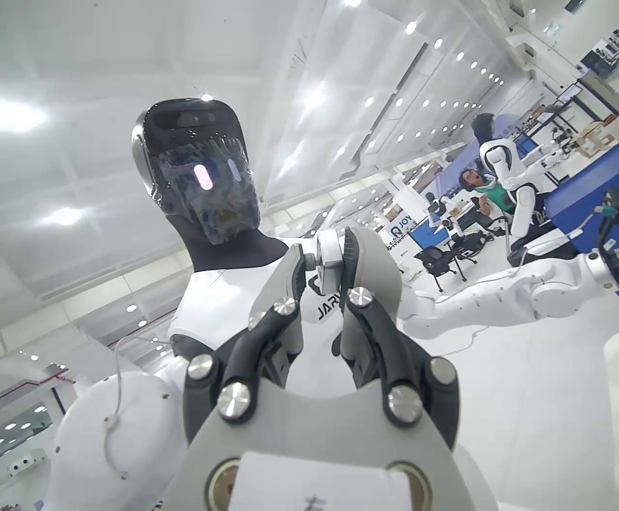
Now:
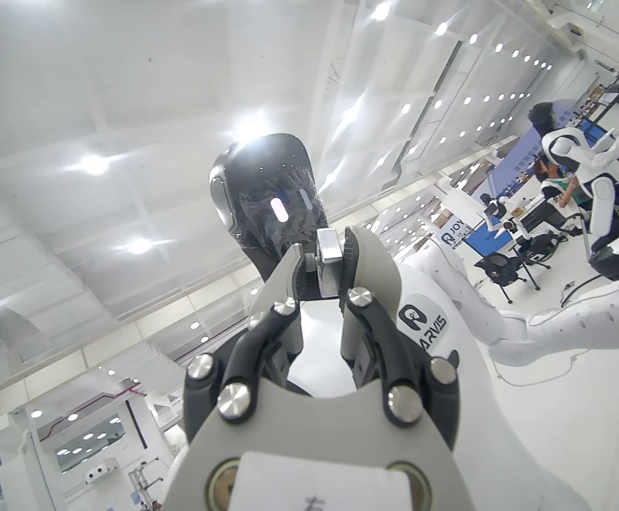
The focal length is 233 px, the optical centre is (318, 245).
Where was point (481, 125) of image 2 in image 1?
[436, 128]
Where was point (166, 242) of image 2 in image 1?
[98, 214]
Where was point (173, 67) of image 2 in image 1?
[121, 15]
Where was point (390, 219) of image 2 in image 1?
[346, 209]
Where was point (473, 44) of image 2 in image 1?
[437, 48]
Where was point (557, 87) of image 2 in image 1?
[506, 102]
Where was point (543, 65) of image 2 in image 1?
[497, 79]
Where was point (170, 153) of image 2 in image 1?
[110, 112]
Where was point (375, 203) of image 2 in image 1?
[333, 192]
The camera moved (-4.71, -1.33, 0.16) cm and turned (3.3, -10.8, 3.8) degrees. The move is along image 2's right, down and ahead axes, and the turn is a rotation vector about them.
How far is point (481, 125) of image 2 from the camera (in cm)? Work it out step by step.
In image 1: (436, 128)
Lens distortion: small
Corrected for the turn = (436, 128) rotated by (-3.3, 10.8, -3.8) degrees = (484, 122)
Shift in x = 484 - 481 = 3 px, too small to triangulate
Depth by eye ≈ 628.8 cm
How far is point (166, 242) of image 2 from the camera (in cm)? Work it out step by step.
In image 1: (98, 214)
Lens distortion: too large to triangulate
Depth by eye ≈ 339.3 cm
